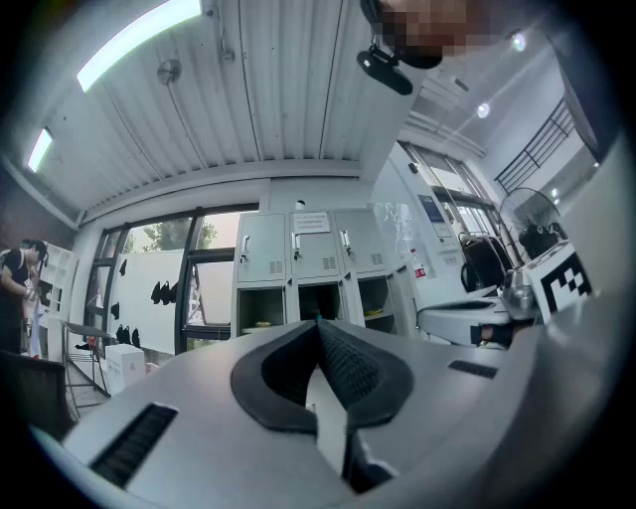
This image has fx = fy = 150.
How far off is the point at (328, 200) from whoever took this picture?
Close to 5.3 feet.
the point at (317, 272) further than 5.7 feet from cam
no
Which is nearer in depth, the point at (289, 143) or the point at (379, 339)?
The point at (379, 339), it seems.
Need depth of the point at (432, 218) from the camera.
The point at (432, 218) sits about 5.4 feet away.
